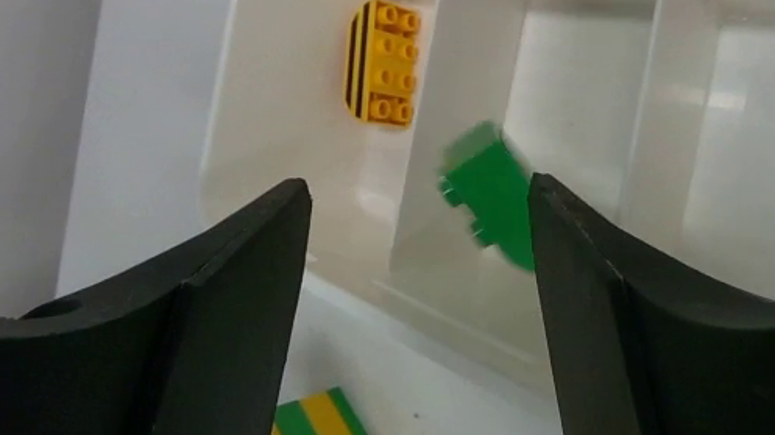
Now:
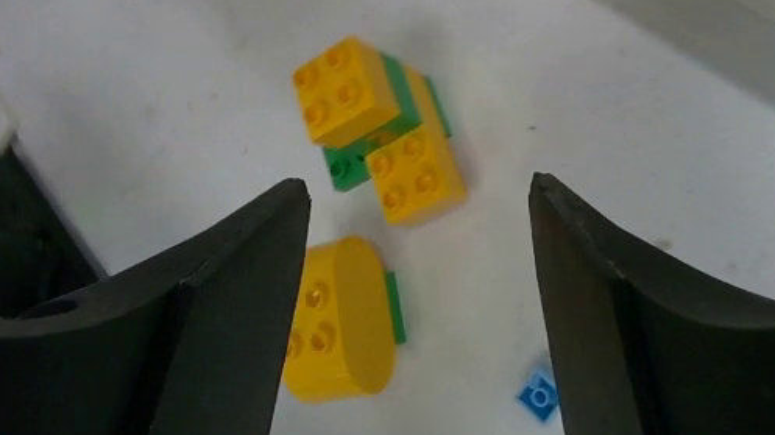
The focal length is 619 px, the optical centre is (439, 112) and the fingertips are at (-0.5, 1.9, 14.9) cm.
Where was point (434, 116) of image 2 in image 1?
[342, 429]
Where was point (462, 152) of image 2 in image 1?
out of view
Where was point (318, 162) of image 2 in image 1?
out of view
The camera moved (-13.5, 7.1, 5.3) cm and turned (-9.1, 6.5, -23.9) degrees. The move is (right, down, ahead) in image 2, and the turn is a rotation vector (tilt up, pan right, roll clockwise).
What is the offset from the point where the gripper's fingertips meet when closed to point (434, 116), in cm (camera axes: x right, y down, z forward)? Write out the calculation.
In image 1: (342, 429)
Lens distortion: small
Corrected for the turn = (342, 429) rotated by (9.1, -6.5, 23.9) degrees = (180, 247)
Shift in x = 180 - 434 = -254 px
Pixels from centre = 180 - 439 = -259 px
Depth = (focal length · move right - pixels from centre · move ahead) / shift = (619 · (-13.5) - (-259) · 5.3) / (-254) = (-8356.5 - (-1372.7)) / (-254) = -6983.8 / (-254) = 27.5 cm
Right of the camera = (x - centre x) · depth / focal length = (434 - 439) · 27.5 / 619 = -0.2 cm
Down from the camera = (y - centre y) · depth / focal length = (116 - 112) · 27.5 / 619 = 0.2 cm
From the fingertips = (right, down, depth) - fingertips = (-0.2, 0.2, 27.5) - (-0.5, 1.9, 14.9) = (0.3, -1.7, 12.6) cm
Between the fingers? no
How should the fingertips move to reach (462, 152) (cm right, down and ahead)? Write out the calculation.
In image 1: out of view, so can't triangulate
Estimated depth ≈ 27.7 cm
Right of the camera = (x - centre x) · depth / focal length = (462 - 439) · 27.7 / 619 = 1.0 cm
Down from the camera = (y - centre y) · depth / focal length = (152 - 112) · 27.7 / 619 = 1.8 cm
From the fingertips = (right, down, depth) - fingertips = (1.0, 1.8, 27.7) - (-0.5, 1.9, 14.9) = (1.5, -0.1, 12.8) cm
Between the fingers? no
